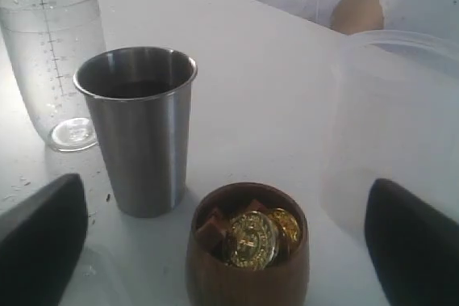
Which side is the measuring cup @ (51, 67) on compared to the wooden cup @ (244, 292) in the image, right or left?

left

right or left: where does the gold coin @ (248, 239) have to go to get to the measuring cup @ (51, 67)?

left

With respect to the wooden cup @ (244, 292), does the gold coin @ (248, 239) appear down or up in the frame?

up

